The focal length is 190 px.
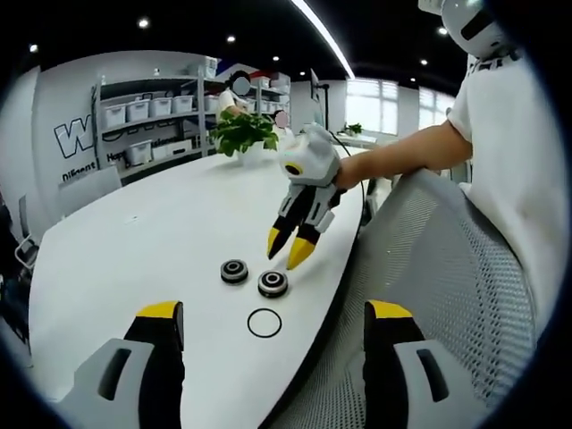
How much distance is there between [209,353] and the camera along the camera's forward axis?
0.167 m

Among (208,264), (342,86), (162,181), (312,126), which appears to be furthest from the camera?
(342,86)

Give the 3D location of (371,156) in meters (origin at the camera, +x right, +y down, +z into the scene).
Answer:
(0.158, -0.108, 0.296)

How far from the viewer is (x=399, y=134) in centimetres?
437.9

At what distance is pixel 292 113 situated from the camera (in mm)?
5363

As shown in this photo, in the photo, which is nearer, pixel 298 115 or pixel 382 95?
pixel 382 95

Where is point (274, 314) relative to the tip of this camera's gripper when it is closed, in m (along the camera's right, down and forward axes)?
(-0.013, 0.067, 0.109)

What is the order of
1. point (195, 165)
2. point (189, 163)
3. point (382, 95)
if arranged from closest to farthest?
point (195, 165)
point (189, 163)
point (382, 95)

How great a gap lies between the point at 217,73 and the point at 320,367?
410.7cm

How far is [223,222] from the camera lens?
0.439 meters

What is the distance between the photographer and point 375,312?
0.087 meters

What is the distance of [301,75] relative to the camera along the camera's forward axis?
4.613m

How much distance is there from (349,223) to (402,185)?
0.162 meters

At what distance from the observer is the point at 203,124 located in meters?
2.247

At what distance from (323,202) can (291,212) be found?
6.2cm

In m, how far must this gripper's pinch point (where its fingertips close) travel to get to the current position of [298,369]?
0.116

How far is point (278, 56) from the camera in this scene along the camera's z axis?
335.9 cm

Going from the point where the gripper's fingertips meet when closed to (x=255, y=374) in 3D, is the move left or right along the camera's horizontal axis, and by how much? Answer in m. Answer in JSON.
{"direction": "left", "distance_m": 0.032}

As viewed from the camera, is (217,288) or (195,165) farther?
(195,165)

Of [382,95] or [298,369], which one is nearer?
[298,369]

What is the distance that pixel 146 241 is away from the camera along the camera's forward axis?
36.0 cm

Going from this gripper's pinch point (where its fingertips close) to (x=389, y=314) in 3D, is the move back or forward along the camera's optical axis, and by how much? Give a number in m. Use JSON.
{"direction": "back", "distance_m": 0.033}

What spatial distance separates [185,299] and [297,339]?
0.555 ft

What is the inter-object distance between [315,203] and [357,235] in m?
0.190

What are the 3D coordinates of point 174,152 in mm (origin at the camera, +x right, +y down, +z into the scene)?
(-1452, -887, 2156)

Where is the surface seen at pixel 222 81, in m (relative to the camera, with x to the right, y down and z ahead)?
(-0.936, -2.127, 2.285)

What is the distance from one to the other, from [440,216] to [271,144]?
0.826m
